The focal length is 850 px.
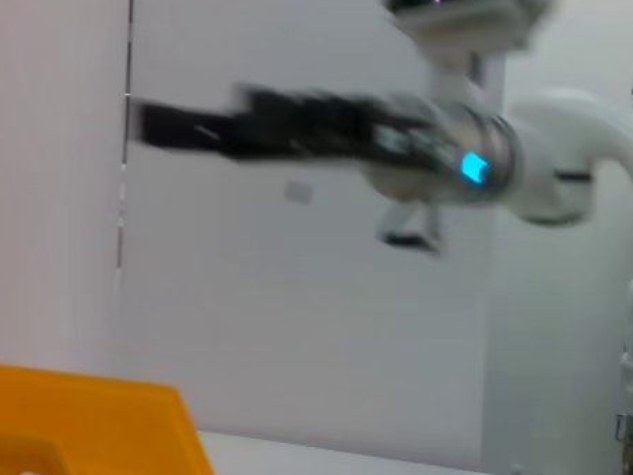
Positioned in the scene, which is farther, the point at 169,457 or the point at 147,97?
the point at 147,97

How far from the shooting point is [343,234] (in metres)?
0.879

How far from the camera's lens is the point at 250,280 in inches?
35.60

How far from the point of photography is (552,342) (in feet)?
8.308

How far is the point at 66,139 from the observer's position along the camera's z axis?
32.46 inches

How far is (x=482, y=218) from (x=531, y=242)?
1.751 meters

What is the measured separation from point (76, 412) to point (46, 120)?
0.320 meters

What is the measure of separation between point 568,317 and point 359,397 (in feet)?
5.838

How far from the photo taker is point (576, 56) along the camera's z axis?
262.3 centimetres

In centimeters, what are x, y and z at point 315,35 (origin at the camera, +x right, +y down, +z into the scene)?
(-0.1, -20.9, 88.0)

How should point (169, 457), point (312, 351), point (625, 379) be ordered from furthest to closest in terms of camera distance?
point (625, 379) > point (312, 351) > point (169, 457)

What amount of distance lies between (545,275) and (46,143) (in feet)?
6.486

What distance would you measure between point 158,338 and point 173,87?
0.274 metres

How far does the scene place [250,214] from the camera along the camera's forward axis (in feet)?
2.956

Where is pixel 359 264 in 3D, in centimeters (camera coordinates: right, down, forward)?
(4.5, 2.8, 87.7)

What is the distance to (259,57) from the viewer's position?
89.3 cm

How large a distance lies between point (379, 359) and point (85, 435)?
0.369 metres

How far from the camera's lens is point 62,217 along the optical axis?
83.2 centimetres

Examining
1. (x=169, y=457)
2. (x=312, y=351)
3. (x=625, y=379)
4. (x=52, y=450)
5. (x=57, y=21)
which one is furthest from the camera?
(x=625, y=379)

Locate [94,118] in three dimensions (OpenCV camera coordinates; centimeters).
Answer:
(-22.6, -12.2, 86.9)

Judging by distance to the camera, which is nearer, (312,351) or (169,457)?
(169,457)

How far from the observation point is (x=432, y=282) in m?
0.861

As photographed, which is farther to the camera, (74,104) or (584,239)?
(584,239)
